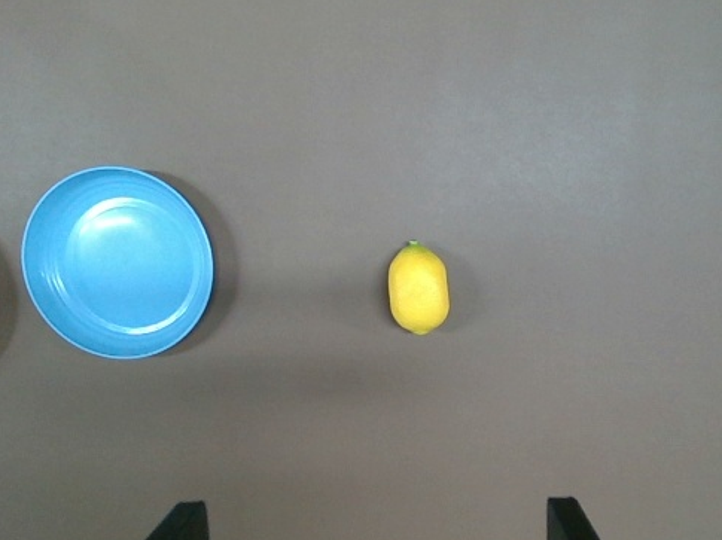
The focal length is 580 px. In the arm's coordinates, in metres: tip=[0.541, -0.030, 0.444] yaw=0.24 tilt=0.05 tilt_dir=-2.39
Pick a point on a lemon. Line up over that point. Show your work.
Lemon: at (419, 293)
Where the gripper would land: (420, 303)
Error right in the image ≈ -0.001 m
Error up in the image ≈ 0.008 m
Image right, in the arm's axes = (cos(yaw), sin(yaw)) = (cos(0.24), sin(0.24)) = (0.971, 0.238)
Image up, in the arm's axes = (-sin(yaw), cos(yaw)) = (-0.238, 0.971)
Move = error right × image right + error up × image up = -0.001 × (0.971, 0.238) + 0.008 × (-0.238, 0.971) = (-0.003, 0.008) m
Target = tip + move = (0.541, -0.030) + (-0.003, 0.008) = (0.538, -0.022) m
Length of the move = √((-0.003)² + 0.008²) = 0.009 m
Lined up before moving (within 0.02 m)? 0.009 < 0.02, so yes
